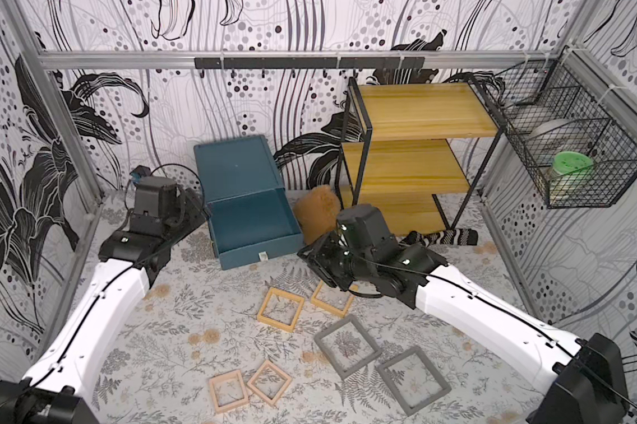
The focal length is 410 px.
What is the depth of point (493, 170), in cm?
119.6
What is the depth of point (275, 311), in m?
0.984
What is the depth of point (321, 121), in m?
1.098
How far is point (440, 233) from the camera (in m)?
1.090
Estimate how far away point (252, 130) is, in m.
1.122
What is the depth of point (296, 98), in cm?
104.7
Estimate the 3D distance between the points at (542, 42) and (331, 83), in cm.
48.1
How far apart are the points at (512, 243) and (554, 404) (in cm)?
83.0
